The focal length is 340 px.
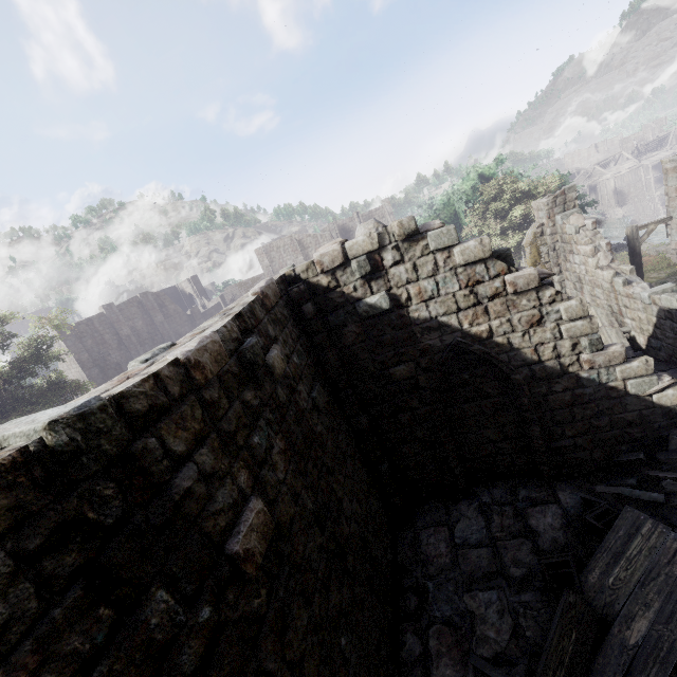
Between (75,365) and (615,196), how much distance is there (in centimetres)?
9412

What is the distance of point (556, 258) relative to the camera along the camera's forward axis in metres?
15.0

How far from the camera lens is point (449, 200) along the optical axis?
115 ft

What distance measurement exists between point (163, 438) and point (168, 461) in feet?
0.58

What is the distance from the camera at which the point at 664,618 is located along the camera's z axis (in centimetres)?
485

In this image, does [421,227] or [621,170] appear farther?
[621,170]

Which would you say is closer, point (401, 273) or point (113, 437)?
point (113, 437)

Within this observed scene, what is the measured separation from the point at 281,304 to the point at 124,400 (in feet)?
13.2

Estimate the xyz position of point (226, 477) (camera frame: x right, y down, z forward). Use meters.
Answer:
(-1.03, 1.28, 3.11)

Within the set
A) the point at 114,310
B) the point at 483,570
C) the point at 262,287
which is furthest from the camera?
the point at 114,310

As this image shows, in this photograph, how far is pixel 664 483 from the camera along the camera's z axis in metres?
6.86

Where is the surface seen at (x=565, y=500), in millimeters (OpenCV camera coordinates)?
(5095, 3646, 7602)

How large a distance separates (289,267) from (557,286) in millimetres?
13640

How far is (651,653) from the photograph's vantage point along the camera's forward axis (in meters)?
4.72

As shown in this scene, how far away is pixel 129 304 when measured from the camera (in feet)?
135

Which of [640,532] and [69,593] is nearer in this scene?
[69,593]

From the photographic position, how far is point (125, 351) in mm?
40125

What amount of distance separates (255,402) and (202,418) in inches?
40.6

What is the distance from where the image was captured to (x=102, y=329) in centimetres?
3856

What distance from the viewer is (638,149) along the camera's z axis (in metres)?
68.8

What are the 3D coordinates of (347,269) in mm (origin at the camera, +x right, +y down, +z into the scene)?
(185, -1426, 6965)

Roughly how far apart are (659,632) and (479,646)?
2.65 meters

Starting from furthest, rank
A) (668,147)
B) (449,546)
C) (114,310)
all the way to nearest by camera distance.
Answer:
1. (668,147)
2. (114,310)
3. (449,546)
